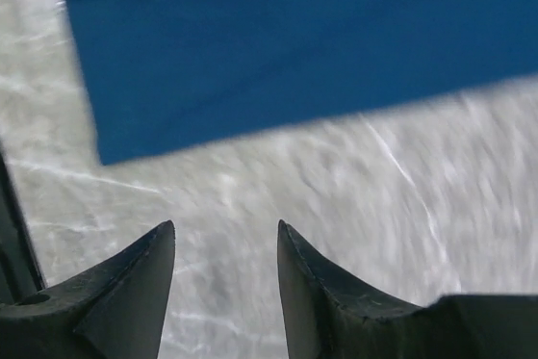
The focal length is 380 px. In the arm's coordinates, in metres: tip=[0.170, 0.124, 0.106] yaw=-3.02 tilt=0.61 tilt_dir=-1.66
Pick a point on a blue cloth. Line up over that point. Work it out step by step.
Blue cloth: at (203, 49)
Going straight down, the gripper lands at: (208, 169)
Gap right in the image ~ -0.002 m
Gap up in the image ~ 0.073 m
Image right, in the arm's axes = (cos(yaw), sin(yaw)) = (cos(-3.02), sin(-3.02)) = (-0.993, -0.121)
Image up, in the arm's axes = (-sin(yaw), cos(yaw)) = (0.121, -0.993)
Move = gap right * image right + gap up * image up = -0.002 * (-0.993, -0.121) + 0.073 * (0.121, -0.993) = (0.011, -0.072) m
New position = tip + move = (0.170, 0.124) + (0.011, -0.072) = (0.181, 0.052) m
Distance to move = sqrt(0.011**2 + (-0.072)**2) = 0.073 m
Already lined up (within 0.02 m)? 0.073 >= 0.02, so no
